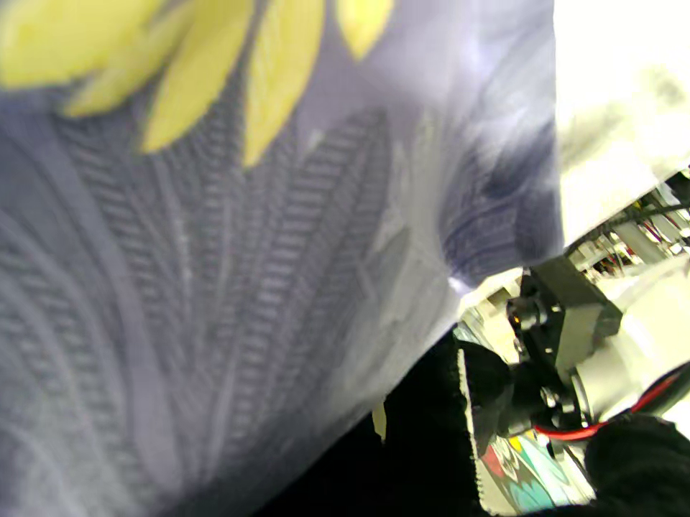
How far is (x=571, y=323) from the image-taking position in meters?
0.175

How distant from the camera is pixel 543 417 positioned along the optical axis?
0.205 meters

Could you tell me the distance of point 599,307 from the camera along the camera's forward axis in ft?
0.579

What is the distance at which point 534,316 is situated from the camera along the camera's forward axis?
7.35 inches

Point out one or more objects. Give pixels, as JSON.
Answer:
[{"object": "pillow", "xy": [628, 107]}, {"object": "pillowcase", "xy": [160, 286]}]

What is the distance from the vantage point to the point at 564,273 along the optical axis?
0.188m

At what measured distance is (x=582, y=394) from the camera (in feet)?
0.636

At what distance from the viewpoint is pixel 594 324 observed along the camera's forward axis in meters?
0.181

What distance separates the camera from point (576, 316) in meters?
0.174
